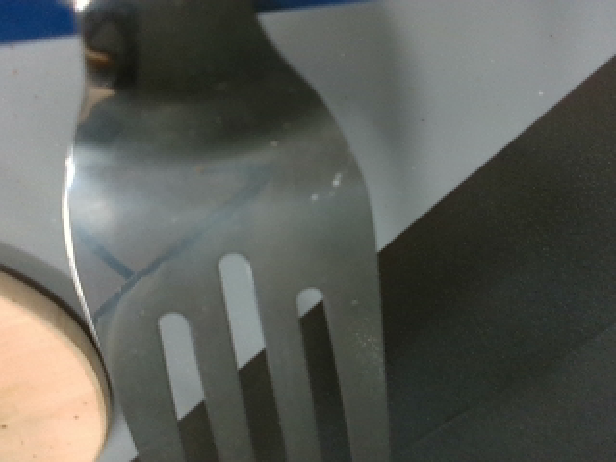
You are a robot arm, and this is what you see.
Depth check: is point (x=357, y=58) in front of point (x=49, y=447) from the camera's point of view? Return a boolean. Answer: True
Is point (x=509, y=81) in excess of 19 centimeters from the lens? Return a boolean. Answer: False
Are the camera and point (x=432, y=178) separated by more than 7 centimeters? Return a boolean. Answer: True
